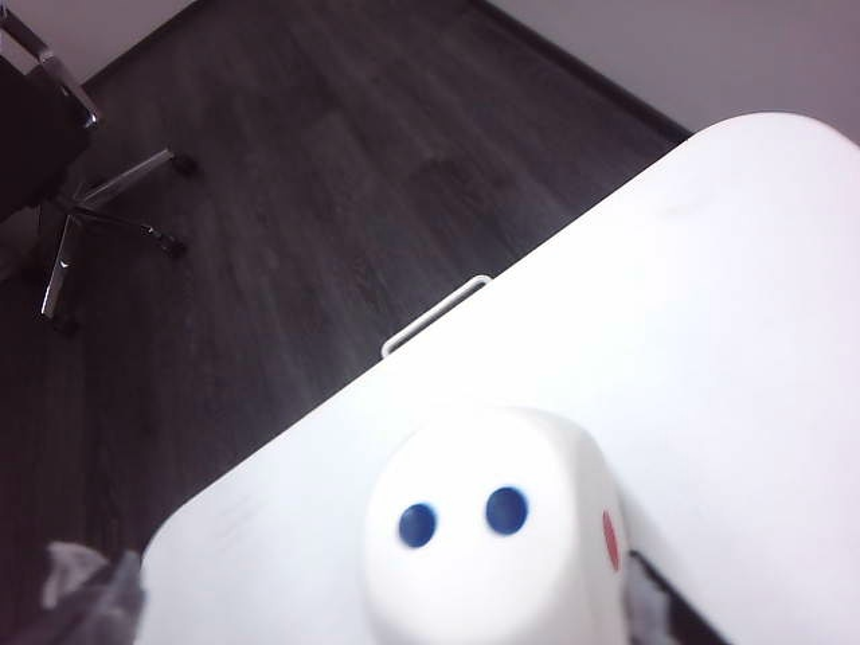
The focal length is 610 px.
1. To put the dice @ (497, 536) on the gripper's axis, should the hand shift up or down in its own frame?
down
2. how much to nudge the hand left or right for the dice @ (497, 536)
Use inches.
1.1 in to the right
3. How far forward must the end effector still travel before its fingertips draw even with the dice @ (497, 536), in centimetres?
approx. 6.9 cm
